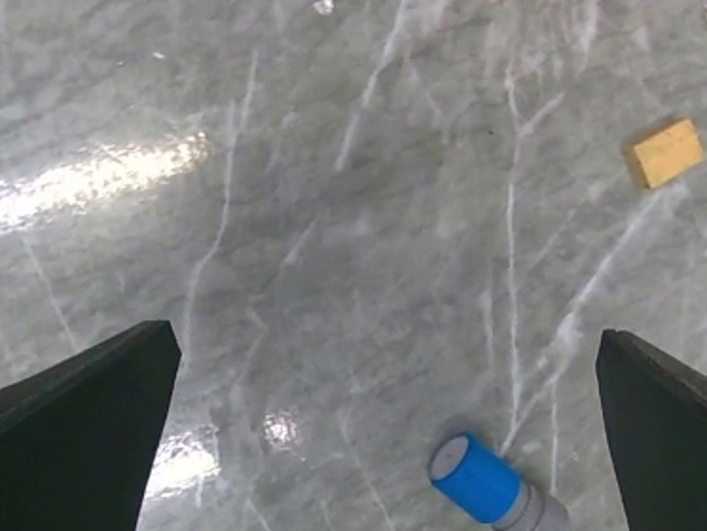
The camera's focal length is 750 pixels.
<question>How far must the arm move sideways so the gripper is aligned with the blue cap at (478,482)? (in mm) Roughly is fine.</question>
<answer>32 right</answer>
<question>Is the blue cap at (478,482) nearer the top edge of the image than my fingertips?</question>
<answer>no</answer>
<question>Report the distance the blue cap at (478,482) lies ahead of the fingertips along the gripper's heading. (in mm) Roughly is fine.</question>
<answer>43</answer>
